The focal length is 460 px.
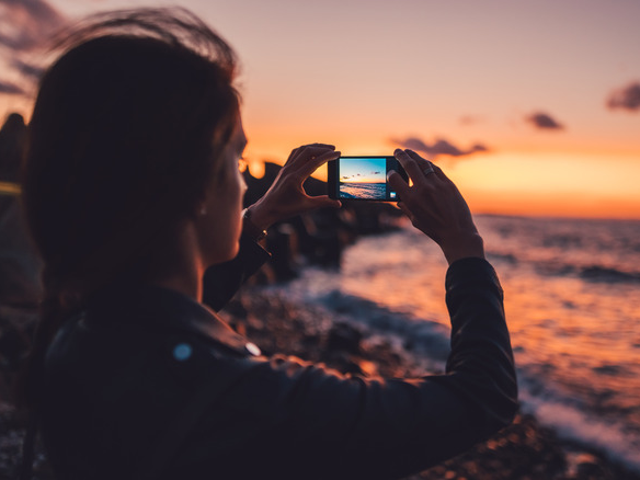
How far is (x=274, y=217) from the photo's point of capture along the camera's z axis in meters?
1.68

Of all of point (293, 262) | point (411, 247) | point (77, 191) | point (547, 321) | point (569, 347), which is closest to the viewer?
point (77, 191)

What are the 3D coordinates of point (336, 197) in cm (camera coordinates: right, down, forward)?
(7, -18, 193)

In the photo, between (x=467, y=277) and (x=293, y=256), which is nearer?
(x=467, y=277)

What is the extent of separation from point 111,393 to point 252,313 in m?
9.41

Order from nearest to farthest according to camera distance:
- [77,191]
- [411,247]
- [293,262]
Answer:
[77,191] → [293,262] → [411,247]

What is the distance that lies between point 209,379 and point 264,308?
10.4 meters

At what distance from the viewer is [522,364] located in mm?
7950

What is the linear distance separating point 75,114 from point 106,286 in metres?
0.35

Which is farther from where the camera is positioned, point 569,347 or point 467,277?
point 569,347

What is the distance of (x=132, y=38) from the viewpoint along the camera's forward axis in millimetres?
963

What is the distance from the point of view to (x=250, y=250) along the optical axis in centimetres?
161

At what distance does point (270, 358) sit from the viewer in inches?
36.7

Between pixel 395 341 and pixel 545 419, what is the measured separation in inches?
154

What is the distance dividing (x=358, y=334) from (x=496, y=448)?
3.95 metres

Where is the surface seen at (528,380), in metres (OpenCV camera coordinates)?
(3.39, 2.28, 7.25)

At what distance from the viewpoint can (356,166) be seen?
197 cm

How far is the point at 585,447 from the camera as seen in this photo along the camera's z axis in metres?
5.24

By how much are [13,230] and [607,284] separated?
1958 cm

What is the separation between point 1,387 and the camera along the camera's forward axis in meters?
4.56

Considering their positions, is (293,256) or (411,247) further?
(411,247)

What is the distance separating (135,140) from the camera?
90 cm

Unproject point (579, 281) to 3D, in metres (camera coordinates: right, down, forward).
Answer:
(10.72, 1.70, 18.40)
